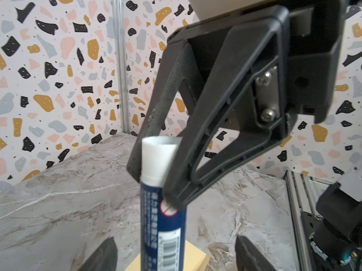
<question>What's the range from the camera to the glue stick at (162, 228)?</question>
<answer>About 8.1 centimeters.</answer>
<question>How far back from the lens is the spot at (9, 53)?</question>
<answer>44.7 centimeters or so.</answer>
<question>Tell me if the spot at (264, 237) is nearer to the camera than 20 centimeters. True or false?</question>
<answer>false</answer>
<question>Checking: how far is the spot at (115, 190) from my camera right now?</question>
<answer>It's about 48.6 centimeters away.</answer>
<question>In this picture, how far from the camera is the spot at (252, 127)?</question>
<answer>Estimated at 10.9 centimeters.</answer>
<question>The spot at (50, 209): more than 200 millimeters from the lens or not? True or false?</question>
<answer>true</answer>
